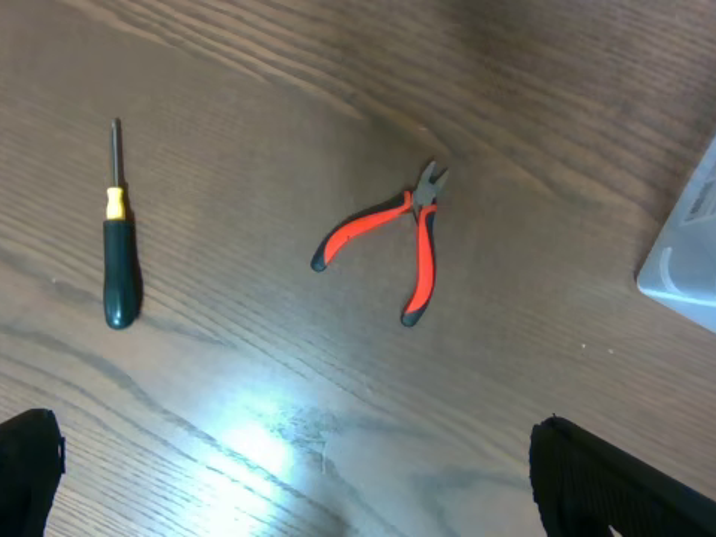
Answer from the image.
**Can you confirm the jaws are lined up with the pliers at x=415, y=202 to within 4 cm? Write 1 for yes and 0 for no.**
0

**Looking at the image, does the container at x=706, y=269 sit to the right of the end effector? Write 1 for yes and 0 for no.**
1

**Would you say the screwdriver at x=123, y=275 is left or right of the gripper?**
Left

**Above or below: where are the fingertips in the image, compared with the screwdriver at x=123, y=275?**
Below

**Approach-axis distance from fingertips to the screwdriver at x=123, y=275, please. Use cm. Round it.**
~23 cm

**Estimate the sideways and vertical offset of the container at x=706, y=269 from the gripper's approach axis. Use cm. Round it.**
21 cm right, 4 cm down

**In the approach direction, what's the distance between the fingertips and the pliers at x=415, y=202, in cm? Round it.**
~24 cm

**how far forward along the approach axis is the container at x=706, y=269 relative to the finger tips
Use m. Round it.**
~0.15 m

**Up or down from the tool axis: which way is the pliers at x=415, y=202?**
Down

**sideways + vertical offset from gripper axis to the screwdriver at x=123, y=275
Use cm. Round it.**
12 cm left, 8 cm down

